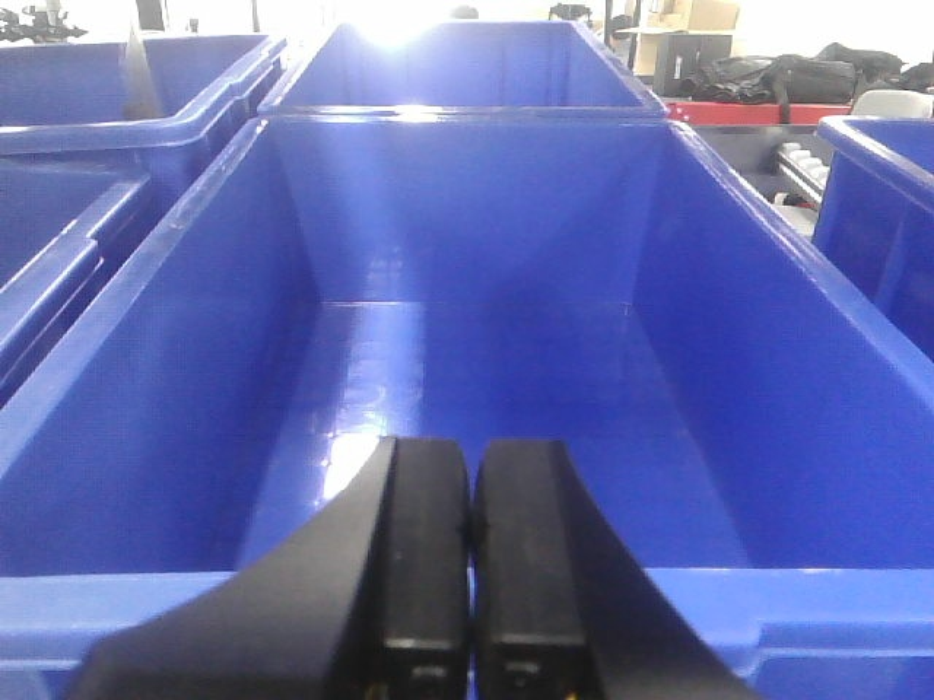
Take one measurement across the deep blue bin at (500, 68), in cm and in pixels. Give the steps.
Physical size ≈ 32.9 cm
Edge pixels: (294, 66), (628, 70)
Size in pixels = √((628 − 294)² + (70 − 66)²) = 334 px
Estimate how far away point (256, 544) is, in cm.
40.1
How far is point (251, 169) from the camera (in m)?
0.50
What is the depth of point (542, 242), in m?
0.61
